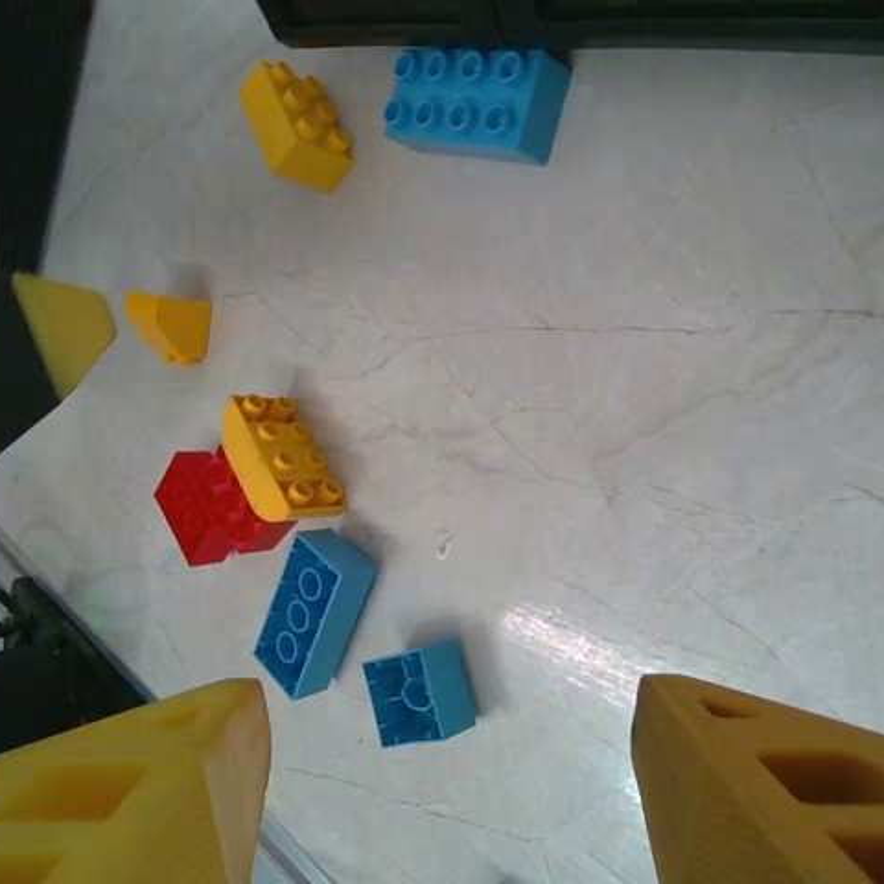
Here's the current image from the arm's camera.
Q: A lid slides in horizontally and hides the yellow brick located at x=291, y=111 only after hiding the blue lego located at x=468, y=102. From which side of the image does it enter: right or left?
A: right
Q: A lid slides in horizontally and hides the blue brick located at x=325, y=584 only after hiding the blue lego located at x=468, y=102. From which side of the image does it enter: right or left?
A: right
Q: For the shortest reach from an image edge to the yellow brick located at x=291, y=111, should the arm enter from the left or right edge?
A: left
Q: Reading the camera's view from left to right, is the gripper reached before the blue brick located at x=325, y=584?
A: no
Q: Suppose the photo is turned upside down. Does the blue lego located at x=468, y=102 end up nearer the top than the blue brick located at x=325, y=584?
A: no
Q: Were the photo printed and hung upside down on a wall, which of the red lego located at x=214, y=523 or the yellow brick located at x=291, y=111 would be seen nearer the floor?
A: the yellow brick
